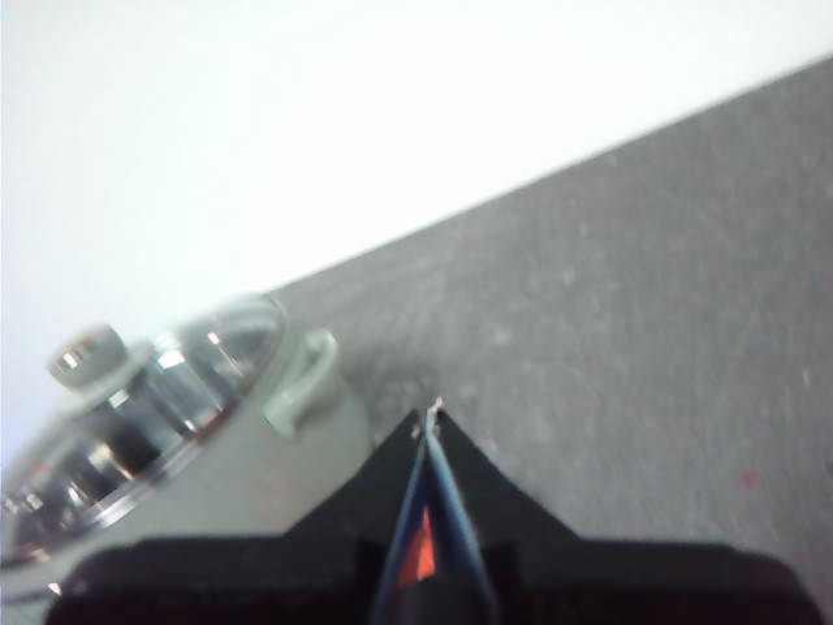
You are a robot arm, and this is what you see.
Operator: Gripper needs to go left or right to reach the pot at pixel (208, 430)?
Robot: Left.
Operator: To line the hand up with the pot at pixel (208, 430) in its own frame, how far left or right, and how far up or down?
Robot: The gripper should go 11.9 cm left and 10.6 cm down.
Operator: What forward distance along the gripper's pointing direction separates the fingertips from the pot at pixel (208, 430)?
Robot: Roughly 16.3 cm ahead of the tips.
